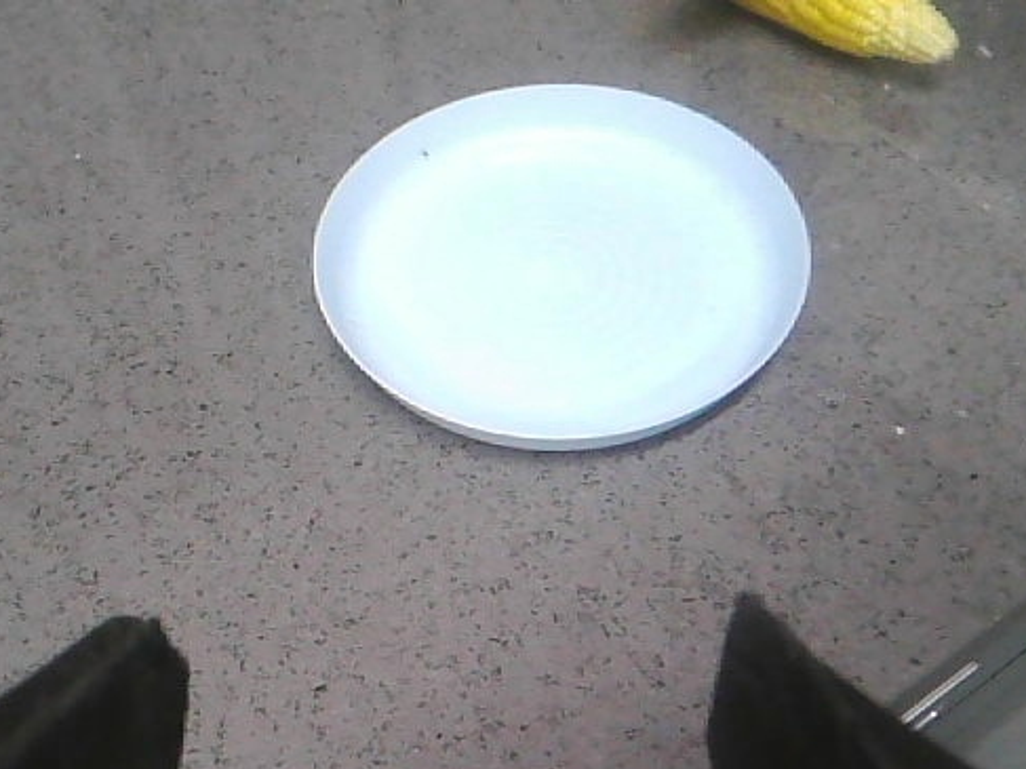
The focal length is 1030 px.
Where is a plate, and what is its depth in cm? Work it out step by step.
Position in the image: (561, 264)
Edge pixels: (314, 267), (807, 267)
Apparent size = 807 − 314 = 493 px
True size ≈ 18.0 cm
Distance from the camera = focal length × true size ÷ apparent size = 1030 × 18.0 ÷ 493 = 37.6 cm
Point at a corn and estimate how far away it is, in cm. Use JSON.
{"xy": [879, 36], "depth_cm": 43.9}
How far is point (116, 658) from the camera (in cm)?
9.9
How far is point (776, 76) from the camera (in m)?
0.463
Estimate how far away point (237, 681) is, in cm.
31.6
